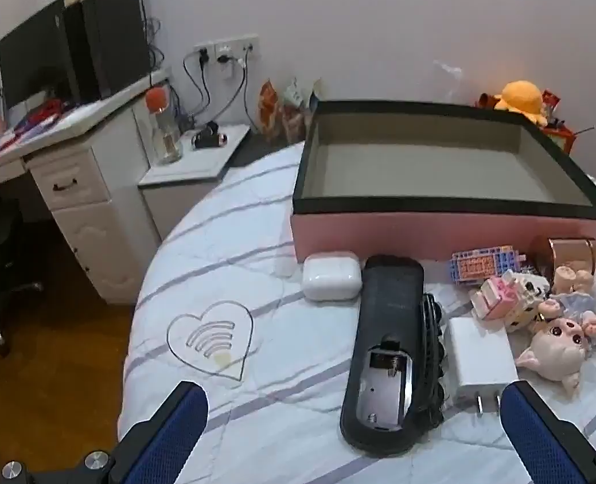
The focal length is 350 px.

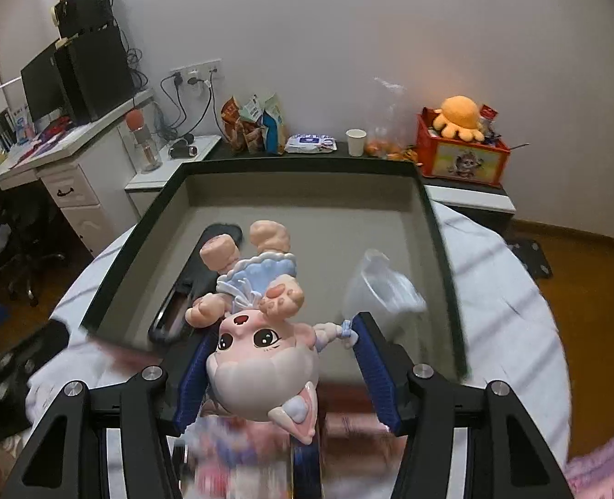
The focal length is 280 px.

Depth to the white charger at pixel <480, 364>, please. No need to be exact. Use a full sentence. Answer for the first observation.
The white charger at pixel <480, 364> appears at a camera distance of 17cm.

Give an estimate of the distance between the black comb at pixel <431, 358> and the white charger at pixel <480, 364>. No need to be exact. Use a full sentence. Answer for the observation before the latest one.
The direct distance between the black comb at pixel <431, 358> and the white charger at pixel <480, 364> works out to 3cm.

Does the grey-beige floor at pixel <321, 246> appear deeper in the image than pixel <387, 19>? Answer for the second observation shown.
no

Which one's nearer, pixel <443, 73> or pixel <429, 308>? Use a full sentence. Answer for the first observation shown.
Of the two, pixel <443, 73> and pixel <429, 308>, the one nearest the camera is pixel <429, 308>.

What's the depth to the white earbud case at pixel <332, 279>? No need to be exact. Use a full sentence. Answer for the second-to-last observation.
The distance from the camera to the white earbud case at pixel <332, 279> is 24cm.

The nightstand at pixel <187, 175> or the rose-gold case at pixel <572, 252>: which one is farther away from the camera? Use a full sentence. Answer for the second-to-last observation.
Comparing the rose-gold case at pixel <572, 252> and the nightstand at pixel <187, 175>, the more distant object is the nightstand.

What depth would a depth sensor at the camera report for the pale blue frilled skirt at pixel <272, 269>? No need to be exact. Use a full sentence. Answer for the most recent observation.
Seen from the camera, the pale blue frilled skirt at pixel <272, 269> lies at a depth of 10cm.

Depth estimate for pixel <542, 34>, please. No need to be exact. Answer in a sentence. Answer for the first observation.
The distance between the camera and pixel <542, 34> comes out to 87cm.

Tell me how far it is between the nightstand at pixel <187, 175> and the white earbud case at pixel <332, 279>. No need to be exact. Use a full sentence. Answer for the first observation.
In the real scene, the nightstand at pixel <187, 175> and the white earbud case at pixel <332, 279> are separated by 93cm, point to point.

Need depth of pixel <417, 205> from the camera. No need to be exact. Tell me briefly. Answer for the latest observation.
The range from the camera to pixel <417, 205> is 28cm.

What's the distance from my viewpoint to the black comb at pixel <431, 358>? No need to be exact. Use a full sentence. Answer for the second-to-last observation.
The black comb at pixel <431, 358> is at a depth of 19cm.

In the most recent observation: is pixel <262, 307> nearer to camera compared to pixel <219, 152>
yes

